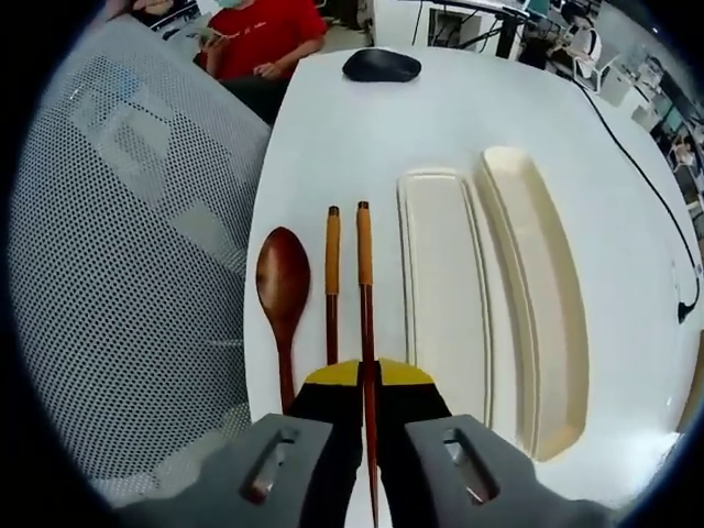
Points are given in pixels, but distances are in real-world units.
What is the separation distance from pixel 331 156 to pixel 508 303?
0.184 m

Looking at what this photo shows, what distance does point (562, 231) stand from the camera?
0.123m

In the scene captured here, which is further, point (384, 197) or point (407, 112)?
point (407, 112)

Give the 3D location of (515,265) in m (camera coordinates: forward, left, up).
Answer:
(0.136, -0.105, -0.005)

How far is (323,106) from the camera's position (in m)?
0.222

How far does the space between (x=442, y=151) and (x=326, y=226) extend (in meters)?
0.122

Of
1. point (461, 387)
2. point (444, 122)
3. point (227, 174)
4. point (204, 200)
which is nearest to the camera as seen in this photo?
point (461, 387)

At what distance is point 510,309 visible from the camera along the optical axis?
13.3 cm

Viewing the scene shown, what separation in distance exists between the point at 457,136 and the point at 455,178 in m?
0.056

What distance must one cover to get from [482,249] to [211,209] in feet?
0.696

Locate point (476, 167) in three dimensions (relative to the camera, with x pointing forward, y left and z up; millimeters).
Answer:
(174, -99, 78)

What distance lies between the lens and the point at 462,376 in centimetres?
12.5

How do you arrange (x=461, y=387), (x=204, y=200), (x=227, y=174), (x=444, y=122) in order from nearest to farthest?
(x=461, y=387) < (x=204, y=200) < (x=227, y=174) < (x=444, y=122)

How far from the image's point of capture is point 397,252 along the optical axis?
15.6 cm

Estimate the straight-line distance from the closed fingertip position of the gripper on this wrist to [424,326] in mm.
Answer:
32

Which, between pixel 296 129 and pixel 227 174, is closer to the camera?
pixel 227 174

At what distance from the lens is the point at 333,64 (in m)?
0.265

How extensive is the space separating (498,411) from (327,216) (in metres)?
0.190

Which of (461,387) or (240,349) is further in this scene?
(240,349)

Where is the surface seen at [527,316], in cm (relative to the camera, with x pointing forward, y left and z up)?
(12.3, -10.9, -3.9)

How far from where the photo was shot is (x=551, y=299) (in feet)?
0.419

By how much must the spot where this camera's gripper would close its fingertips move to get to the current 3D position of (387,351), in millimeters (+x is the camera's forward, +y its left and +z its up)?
(8, -4, -3)

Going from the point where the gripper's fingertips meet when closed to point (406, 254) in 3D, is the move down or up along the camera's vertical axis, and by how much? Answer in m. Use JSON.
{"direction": "up", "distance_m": 0.058}

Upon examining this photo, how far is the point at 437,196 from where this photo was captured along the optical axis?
0.548 feet

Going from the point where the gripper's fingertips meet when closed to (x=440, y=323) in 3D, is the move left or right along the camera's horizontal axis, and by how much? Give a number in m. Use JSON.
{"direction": "right", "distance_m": 0.038}

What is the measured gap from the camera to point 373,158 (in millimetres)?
186

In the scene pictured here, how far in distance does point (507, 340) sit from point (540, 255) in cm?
7.0
